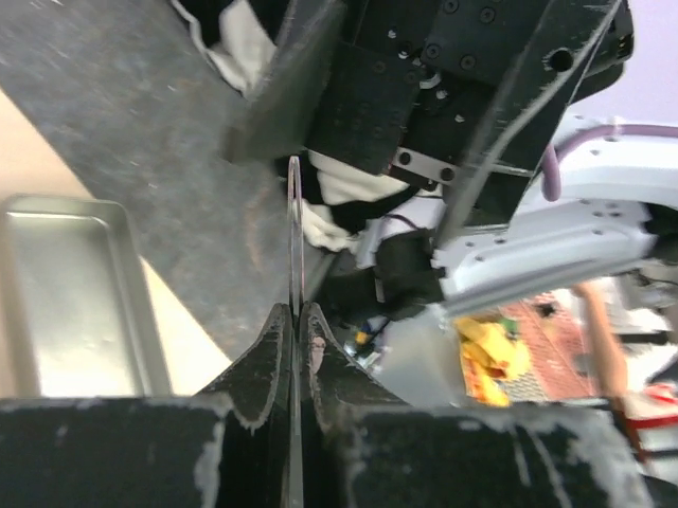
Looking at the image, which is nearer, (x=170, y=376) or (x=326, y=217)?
(x=170, y=376)

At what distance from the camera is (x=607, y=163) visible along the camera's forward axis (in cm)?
34.9

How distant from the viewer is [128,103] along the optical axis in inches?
16.25

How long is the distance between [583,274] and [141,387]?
69.8cm

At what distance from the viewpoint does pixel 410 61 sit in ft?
0.623

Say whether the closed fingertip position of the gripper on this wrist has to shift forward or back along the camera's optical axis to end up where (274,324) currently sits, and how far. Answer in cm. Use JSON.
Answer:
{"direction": "back", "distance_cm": 3.1}

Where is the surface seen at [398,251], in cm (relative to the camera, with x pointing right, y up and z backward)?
(6.4, 0.3, -50.8)

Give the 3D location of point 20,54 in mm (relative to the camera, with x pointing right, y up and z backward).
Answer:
(-248, 156, -335)

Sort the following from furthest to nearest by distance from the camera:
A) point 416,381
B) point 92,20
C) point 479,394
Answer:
point 479,394, point 416,381, point 92,20

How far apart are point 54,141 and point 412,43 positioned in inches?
11.35

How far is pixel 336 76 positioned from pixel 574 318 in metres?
1.100

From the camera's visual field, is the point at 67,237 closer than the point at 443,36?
No

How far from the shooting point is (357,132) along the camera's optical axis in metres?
0.205

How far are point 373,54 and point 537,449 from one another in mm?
186

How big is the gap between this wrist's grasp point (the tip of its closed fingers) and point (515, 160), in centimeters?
10.4

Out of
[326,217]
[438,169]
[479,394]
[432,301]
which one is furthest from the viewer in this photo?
[479,394]

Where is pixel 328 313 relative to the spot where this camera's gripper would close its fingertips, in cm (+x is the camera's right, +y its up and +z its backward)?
(0.1, -5.3, -40.7)

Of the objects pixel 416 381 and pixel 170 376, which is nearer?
pixel 170 376

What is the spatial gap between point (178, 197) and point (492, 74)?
0.322 m

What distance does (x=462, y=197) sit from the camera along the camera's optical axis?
0.135 metres

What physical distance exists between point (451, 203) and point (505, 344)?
2.676 feet

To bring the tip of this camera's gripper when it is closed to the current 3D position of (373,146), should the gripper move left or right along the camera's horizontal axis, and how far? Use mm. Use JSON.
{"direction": "right", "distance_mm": 29}

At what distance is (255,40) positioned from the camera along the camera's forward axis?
509 mm

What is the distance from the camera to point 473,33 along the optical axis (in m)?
0.181

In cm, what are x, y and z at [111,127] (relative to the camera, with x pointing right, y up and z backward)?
(-20.0, 11.1, -38.7)

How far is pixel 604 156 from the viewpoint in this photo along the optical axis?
34.8 centimetres

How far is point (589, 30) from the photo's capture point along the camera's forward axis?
15.7 cm
